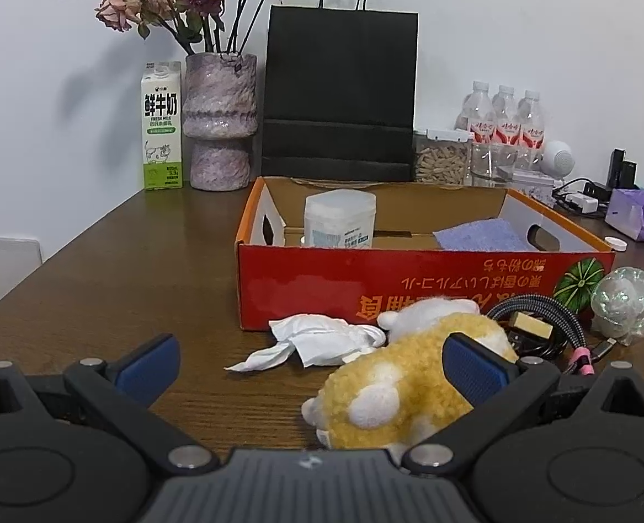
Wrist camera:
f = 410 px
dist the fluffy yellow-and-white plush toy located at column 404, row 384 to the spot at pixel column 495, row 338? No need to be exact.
around 5 cm
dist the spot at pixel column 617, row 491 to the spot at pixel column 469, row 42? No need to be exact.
around 85 cm
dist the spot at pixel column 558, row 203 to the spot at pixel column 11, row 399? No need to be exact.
around 87 cm
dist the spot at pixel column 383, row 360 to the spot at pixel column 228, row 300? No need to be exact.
around 20 cm
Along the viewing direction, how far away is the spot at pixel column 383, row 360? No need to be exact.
around 18 cm
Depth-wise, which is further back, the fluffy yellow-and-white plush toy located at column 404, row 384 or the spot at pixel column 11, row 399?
the fluffy yellow-and-white plush toy located at column 404, row 384
